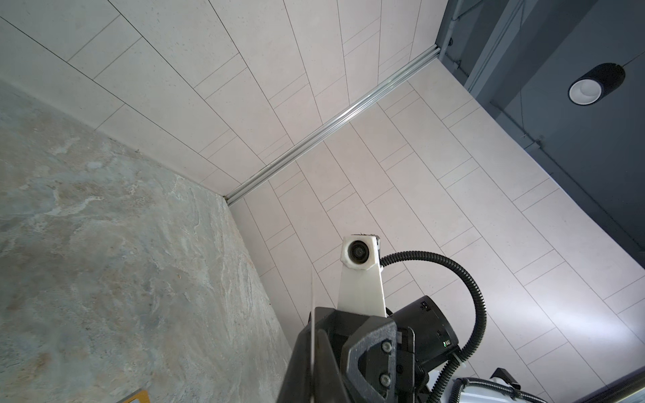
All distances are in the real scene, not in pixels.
How distant is pixel 94,304 from pixel 361,140? No need to be exact.
approx. 80cm
how far away is pixel 346,22 from the camera in this shot
No need to be exact.
approx. 57cm
Quick one: depth of pixel 136,93? No need to be exact.
approx. 46cm
the depth at pixel 391,388? No need to be exact.
approx. 18cm
